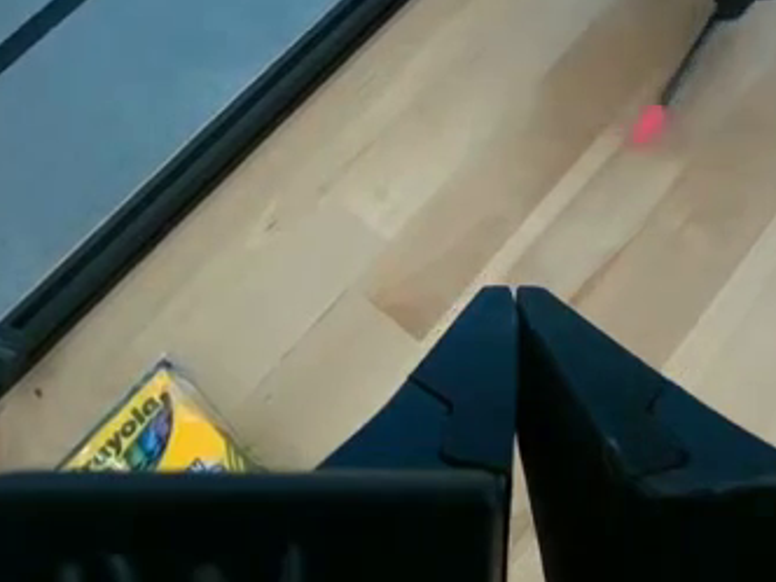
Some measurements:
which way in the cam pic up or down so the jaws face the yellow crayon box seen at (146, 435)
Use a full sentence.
Seen from the hand camera, aiming at the yellow crayon box seen at (146, 435) calls for a shift down.
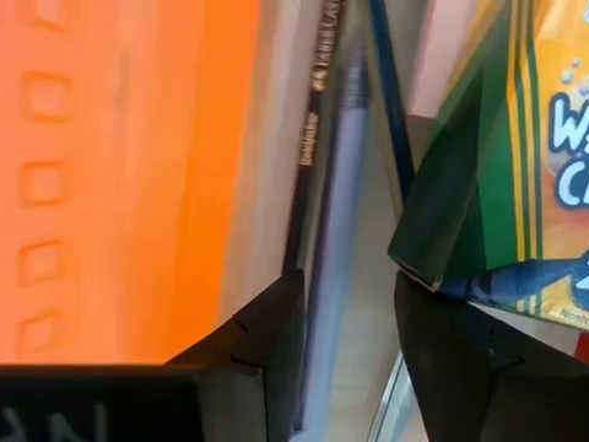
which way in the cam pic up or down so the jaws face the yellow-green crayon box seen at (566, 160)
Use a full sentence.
Seen from the hand camera, aiming at the yellow-green crayon box seen at (566, 160) calls for a shift up.
